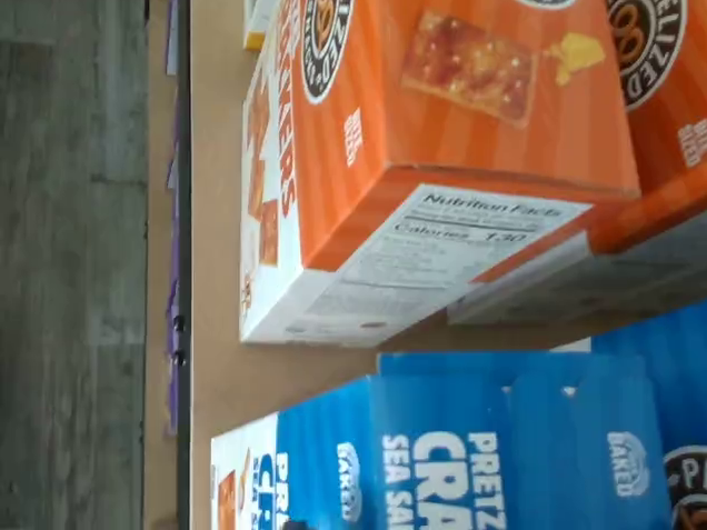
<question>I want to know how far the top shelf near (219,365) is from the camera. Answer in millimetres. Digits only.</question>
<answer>332</answer>
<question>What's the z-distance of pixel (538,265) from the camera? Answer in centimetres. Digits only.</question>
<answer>27.8</answer>
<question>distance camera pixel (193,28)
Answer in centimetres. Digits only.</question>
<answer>38.7</answer>
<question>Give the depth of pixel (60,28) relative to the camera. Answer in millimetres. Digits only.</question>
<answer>1137</answer>
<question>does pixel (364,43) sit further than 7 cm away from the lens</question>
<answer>Yes.</answer>
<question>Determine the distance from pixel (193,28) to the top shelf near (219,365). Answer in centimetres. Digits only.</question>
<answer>19.4</answer>
